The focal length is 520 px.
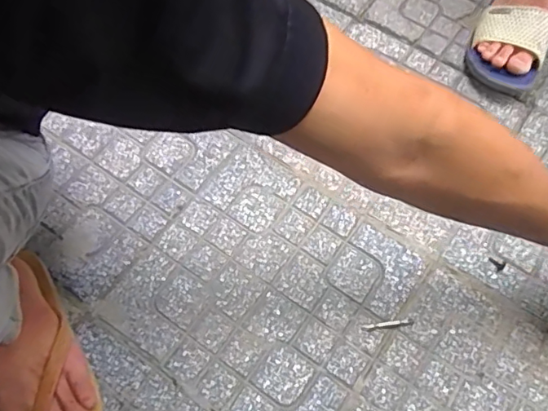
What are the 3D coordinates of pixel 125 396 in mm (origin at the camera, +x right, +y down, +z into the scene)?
(-162, 209, 563)

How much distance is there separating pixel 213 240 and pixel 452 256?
0.302 meters

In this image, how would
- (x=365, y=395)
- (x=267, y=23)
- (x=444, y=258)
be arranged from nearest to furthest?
(x=267, y=23) < (x=365, y=395) < (x=444, y=258)

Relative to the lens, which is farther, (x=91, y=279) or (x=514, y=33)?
(x=514, y=33)

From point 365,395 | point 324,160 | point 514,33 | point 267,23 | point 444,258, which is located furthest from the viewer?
point 514,33

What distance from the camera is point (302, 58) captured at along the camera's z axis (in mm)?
244

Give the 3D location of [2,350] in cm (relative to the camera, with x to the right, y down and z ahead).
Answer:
(-27.1, 14.4, 51.5)

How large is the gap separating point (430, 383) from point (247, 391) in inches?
8.05

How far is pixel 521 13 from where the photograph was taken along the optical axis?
2.443ft

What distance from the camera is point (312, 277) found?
633mm

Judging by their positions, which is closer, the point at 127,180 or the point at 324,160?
the point at 324,160

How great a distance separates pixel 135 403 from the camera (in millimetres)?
561

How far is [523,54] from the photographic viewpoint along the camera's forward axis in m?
0.729

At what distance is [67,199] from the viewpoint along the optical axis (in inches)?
26.45

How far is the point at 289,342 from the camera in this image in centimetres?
59.7

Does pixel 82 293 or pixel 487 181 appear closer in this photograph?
pixel 487 181

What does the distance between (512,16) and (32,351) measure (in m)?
0.763

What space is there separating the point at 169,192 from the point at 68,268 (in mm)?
155

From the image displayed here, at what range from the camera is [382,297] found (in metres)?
0.622

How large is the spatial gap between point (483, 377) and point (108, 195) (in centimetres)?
50.8

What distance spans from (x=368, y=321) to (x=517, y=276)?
19.7 cm

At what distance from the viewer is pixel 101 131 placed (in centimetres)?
72.1

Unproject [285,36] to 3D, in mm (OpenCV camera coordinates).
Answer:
(5, -77, 234)
